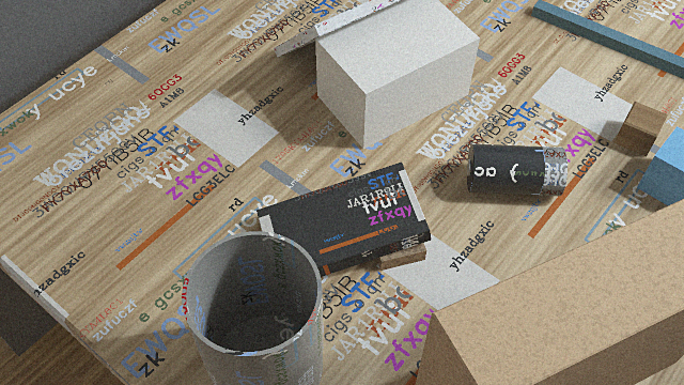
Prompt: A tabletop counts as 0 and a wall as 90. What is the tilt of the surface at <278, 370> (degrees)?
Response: 90

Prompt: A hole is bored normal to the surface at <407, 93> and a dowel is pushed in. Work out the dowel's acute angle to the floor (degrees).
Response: 0

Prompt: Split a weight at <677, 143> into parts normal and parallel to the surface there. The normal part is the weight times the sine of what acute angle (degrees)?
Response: 90

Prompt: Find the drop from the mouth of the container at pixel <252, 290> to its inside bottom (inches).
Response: 4

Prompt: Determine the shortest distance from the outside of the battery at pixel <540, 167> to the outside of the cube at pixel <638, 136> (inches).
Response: 2

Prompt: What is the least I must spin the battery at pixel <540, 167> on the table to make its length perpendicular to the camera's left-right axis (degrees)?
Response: 87

